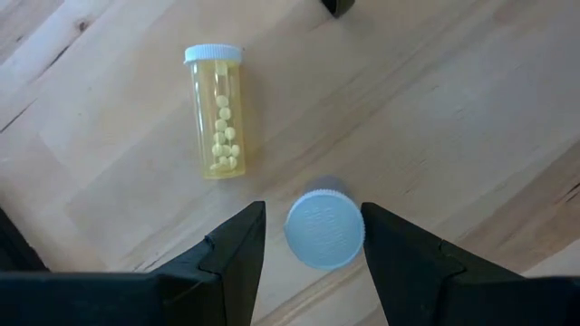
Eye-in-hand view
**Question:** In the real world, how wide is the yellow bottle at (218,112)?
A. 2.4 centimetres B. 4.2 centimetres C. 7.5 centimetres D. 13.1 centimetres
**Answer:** A

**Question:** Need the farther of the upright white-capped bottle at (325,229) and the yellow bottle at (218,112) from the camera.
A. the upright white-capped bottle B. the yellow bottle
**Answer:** B

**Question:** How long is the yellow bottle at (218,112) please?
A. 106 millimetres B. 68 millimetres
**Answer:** B

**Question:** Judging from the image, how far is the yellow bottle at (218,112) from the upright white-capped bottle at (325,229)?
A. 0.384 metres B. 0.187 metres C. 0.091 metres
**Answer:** C

